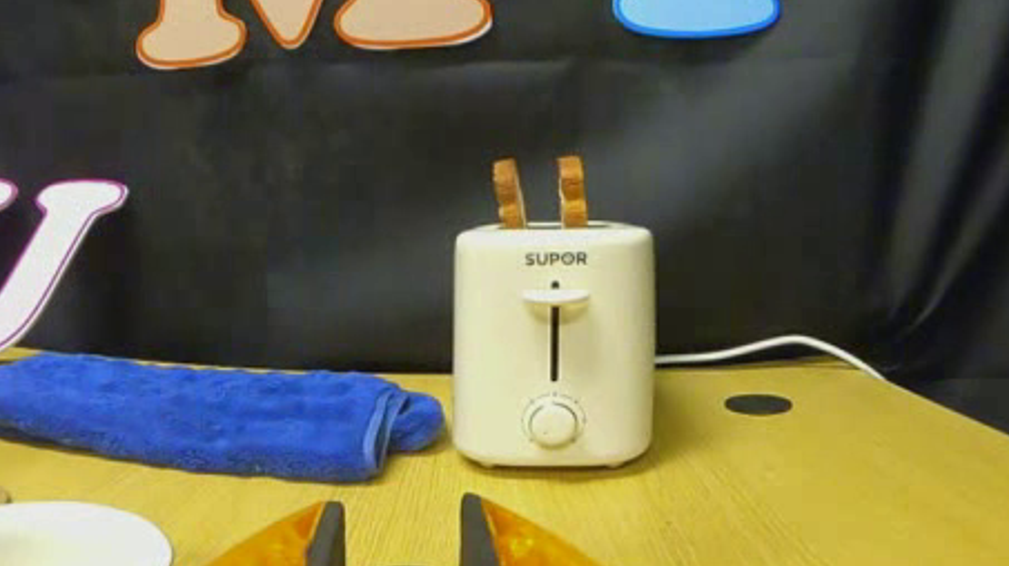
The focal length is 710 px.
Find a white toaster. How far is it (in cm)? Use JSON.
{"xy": [553, 308], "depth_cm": 43.0}
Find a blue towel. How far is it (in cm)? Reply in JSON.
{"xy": [266, 424], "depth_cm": 47.6}
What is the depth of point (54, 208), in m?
0.837
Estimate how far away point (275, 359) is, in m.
0.813
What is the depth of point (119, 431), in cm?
46.4
